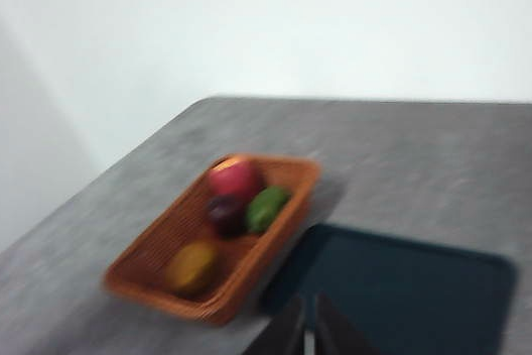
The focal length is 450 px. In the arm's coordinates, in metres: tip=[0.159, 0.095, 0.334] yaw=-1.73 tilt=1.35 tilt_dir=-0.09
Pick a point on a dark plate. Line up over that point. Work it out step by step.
Dark plate: at (410, 304)
Where the gripper would land: below the image
Offset right in the image ≈ 0.033 m
Offset up in the image ≈ 0.262 m
Image right, in the arm's axes = (cos(yaw), sin(yaw)) = (cos(-1.73), sin(-1.73)) = (-0.159, -0.987)
Image up, in the arm's axes = (-sin(yaw), cos(yaw)) = (0.987, -0.159)
Move = offset right × image right + offset up × image up = 0.033 × (-0.159, -0.987) + 0.262 × (0.987, -0.159) = (0.253, -0.074) m
Target = tip + move = (0.159, 0.095) + (0.253, -0.074) = (0.412, 0.021) m
Length of the move = √(0.253² + (-0.074)²) = 0.264 m
Lined up already (within 0.02 m)? 0.264 ≥ 0.02, so no
